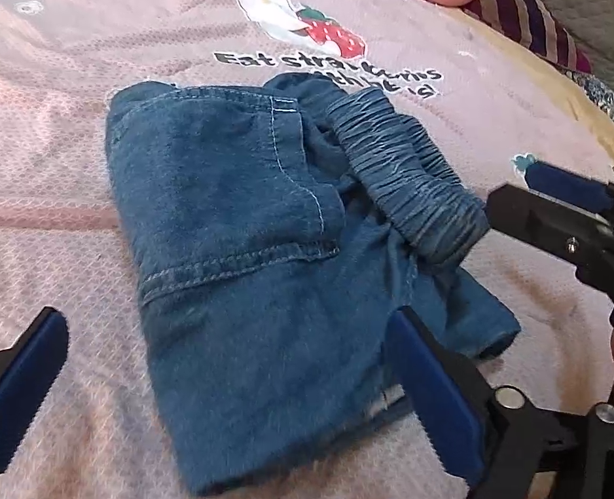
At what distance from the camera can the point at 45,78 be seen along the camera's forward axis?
238mm

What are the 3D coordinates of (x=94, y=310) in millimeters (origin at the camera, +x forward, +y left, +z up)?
(157, 90, -29)

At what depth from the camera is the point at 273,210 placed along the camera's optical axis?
15.5 centimetres

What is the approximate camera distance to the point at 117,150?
0.164 meters

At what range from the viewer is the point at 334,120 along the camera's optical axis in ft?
0.659

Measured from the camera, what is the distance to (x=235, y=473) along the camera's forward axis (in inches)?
3.95

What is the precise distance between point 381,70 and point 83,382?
42.0cm

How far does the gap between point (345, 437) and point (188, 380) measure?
0.275 feet

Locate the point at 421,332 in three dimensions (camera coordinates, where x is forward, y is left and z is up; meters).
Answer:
(0.102, -0.031, -0.022)

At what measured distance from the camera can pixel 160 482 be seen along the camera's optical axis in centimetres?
12.7

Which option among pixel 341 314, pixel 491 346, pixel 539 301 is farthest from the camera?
pixel 539 301

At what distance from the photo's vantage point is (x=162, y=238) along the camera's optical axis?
13.2 centimetres

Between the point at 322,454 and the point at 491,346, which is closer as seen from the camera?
the point at 322,454

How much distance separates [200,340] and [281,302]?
3.0 cm

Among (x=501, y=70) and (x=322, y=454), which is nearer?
(x=322, y=454)

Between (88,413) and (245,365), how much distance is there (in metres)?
0.071

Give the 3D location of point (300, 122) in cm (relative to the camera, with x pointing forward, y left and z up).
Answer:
(19.3, 0.2, 6.2)

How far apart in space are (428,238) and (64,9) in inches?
16.01

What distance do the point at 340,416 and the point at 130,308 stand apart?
105 millimetres

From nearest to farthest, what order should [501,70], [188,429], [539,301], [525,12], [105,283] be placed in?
[188,429] < [105,283] < [539,301] < [501,70] < [525,12]

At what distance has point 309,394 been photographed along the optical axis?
0.116 meters

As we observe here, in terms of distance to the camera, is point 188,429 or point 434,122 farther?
point 434,122

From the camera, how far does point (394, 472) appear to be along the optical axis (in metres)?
0.165
